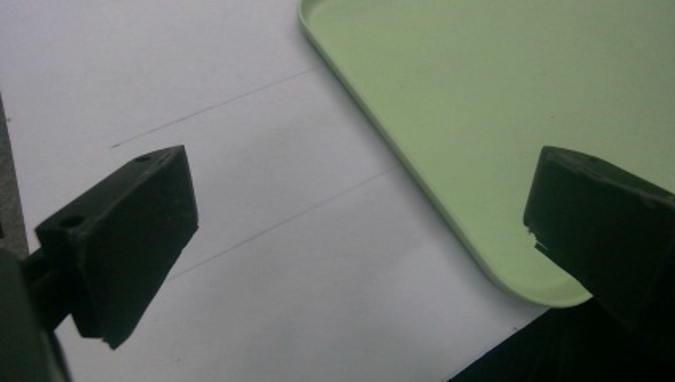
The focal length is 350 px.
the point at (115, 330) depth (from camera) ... 6.3 cm
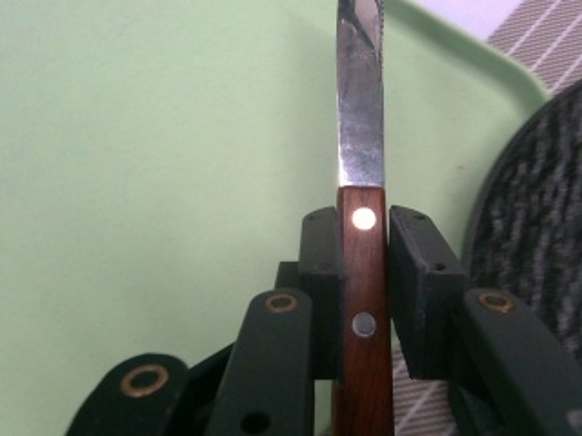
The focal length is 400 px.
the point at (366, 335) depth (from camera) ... 8.5 cm
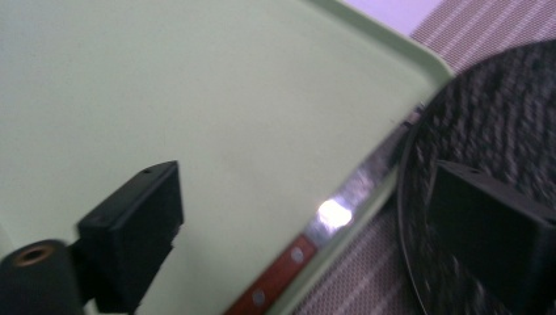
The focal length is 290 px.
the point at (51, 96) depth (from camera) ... 21.1 cm
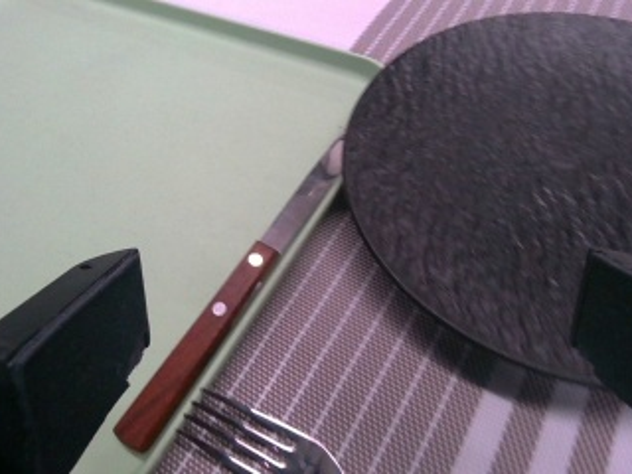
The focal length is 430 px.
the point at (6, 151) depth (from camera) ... 27.1 cm
